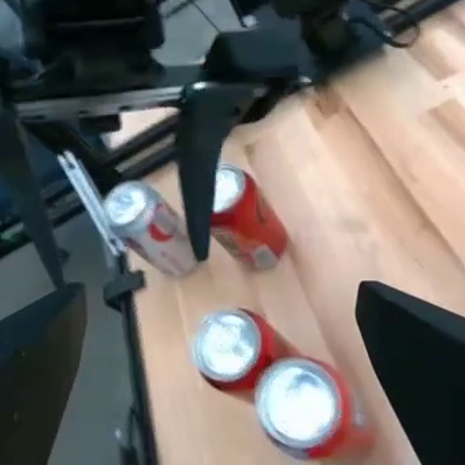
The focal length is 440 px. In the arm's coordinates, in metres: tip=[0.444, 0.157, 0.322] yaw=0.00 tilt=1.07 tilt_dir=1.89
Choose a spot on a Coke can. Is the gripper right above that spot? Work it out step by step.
Coke can: at (312, 417)
Spot straight below the gripper: (408, 462)
Error right in the picture ≈ -0.037 m
Error up in the picture ≈ 0.014 m
Picture right, in the arm's axes = (cos(yaw), sin(yaw)) = (cos(0.00), sin(0.00)) = (1.000, 0.000)
Picture up, in the arm's axes = (-sin(yaw), cos(yaw)) = (0.000, 1.000)
Move = error right · picture right + error up · picture up = -0.037 · (1.000, 0.000) + 0.014 · (0.000, 1.000) = (-0.037, 0.014) m
Goal = tip + move = (0.444, 0.157) + (-0.037, 0.014) = (0.407, 0.171) m
Length of the move = √((-0.037)² + 0.014²) = 0.040 m
Lined up (within 0.02 m)? 0.040 ≥ 0.02, so no
